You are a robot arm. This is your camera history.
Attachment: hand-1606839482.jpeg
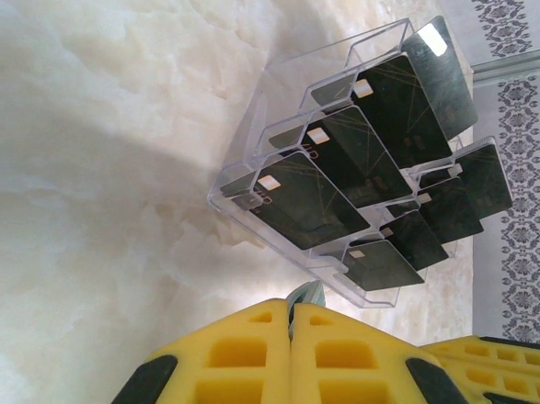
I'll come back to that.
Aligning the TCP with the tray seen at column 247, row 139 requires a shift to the left.
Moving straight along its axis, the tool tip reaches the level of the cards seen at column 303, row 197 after 12 centimeters.
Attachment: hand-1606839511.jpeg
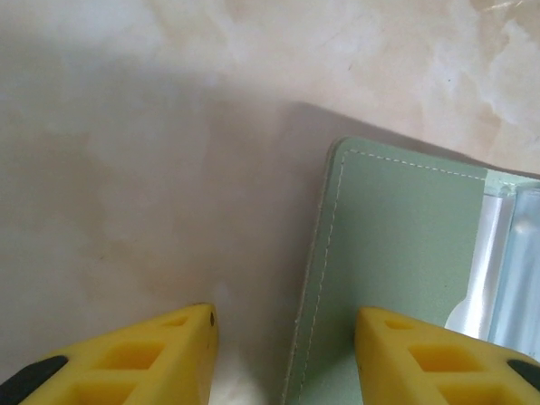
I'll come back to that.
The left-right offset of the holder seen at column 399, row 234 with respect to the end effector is 3 centimeters right.
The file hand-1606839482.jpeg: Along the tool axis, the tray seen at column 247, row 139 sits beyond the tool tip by 13 centimeters.
